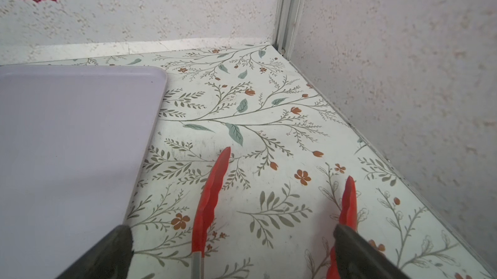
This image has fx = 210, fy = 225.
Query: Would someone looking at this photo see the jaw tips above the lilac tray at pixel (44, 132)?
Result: no
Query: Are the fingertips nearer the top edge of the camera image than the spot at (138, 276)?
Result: yes
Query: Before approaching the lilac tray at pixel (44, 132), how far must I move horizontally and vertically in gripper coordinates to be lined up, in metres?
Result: left 0.218 metres, down 0.037 metres
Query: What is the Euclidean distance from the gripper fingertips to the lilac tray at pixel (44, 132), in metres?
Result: 0.268 metres
